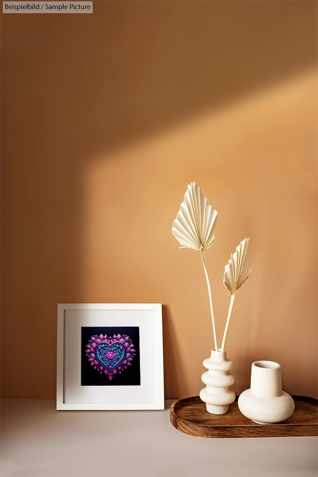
The estimated depth of the ceramic vase at (217, 383) from the camera is 1.21 m.
Along the camera's viewing axis, the round cream vase at (266, 395) is 1.18 m out.
From where the picture was taken, the dried stem at (210, 295) is about 1.25 m away.
The real-world distance between the tall dried palm spear at (196, 229) and the surface at (304, 168) is approximately 0.34 m.
Along the camera's viewing axis, the tall dried palm spear at (196, 229) is 1.23 m out.
Straight-line distance, the dried stem at (210, 295) to the white picture frame at (75, 356): 0.37 m.
